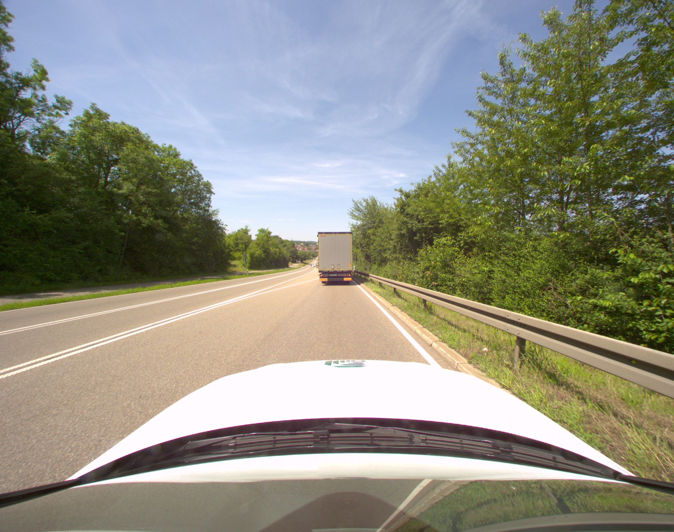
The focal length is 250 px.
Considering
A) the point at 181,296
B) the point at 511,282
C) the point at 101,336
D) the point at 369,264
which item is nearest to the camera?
the point at 101,336

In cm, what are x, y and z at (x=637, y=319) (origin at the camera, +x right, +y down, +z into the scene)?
(464, 85, 395)

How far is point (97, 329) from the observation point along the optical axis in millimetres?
6107

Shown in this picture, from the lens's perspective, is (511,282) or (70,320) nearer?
(511,282)

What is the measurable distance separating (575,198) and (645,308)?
346 cm

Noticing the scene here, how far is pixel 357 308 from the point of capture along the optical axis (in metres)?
8.85

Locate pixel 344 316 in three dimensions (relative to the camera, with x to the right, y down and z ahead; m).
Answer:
(0.09, 1.50, 7.39)

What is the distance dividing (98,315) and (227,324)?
4883 mm

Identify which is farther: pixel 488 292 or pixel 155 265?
pixel 155 265

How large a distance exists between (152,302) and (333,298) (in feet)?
25.5

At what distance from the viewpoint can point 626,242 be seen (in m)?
4.44

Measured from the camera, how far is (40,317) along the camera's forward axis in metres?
7.79

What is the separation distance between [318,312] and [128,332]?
479cm

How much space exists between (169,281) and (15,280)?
11412 millimetres

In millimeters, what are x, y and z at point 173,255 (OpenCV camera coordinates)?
(-21586, -1132, 32341)

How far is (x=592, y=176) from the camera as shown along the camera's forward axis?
473 centimetres

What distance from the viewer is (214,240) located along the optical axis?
39131 millimetres

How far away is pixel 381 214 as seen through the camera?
30.9 metres

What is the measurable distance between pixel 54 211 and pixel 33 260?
14.7 ft

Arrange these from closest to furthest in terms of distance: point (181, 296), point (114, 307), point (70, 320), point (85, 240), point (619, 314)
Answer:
1. point (619, 314)
2. point (70, 320)
3. point (114, 307)
4. point (181, 296)
5. point (85, 240)

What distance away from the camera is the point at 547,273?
585cm

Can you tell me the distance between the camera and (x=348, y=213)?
34.1 meters

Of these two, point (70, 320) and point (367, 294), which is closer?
point (70, 320)
